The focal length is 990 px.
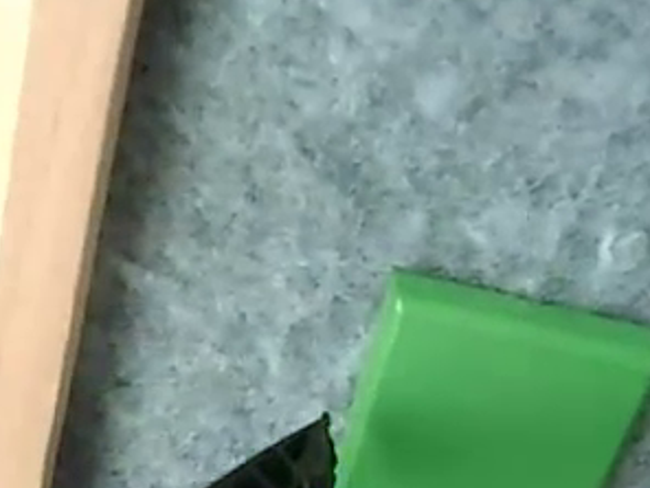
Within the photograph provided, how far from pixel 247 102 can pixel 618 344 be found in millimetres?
54

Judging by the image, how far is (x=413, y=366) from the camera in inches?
4.78

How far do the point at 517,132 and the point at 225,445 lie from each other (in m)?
0.060

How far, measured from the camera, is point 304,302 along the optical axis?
5.05 inches

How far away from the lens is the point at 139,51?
0.379ft

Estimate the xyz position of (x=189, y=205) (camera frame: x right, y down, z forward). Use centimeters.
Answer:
(-1.7, -0.5, 12.4)

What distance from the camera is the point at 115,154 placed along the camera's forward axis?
12.1 cm

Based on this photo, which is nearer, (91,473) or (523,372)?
(523,372)

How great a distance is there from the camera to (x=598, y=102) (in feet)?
0.374

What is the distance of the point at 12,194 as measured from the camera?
0.374 ft

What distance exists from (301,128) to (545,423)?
0.048 meters

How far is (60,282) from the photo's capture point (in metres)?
0.119

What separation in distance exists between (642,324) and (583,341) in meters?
0.012

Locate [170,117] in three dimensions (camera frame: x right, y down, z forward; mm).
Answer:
(-18, -15, 119)

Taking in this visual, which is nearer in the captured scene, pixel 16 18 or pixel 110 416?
pixel 16 18

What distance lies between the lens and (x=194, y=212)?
0.406ft

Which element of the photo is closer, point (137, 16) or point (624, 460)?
point (137, 16)

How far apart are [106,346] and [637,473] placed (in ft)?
0.250

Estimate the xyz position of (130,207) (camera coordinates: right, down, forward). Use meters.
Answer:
(-0.024, -0.004, 0.124)

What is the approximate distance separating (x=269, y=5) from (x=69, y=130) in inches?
1.02

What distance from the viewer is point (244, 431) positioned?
13.8 centimetres
